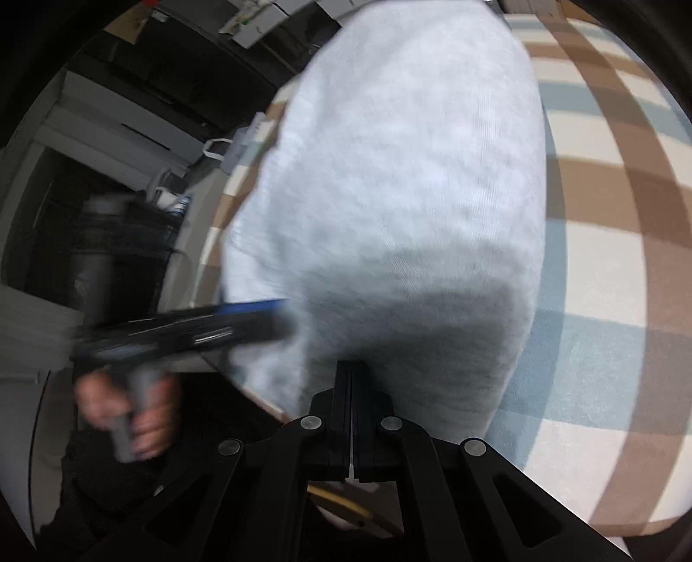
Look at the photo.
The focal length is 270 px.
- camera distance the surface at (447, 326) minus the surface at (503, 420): -0.9 inches
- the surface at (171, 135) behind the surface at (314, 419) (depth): 66.6 inches
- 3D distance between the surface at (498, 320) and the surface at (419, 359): 1.6 inches
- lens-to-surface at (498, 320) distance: 4.0 inches
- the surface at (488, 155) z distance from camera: 3.9 inches
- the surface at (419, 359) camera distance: 4.6 inches
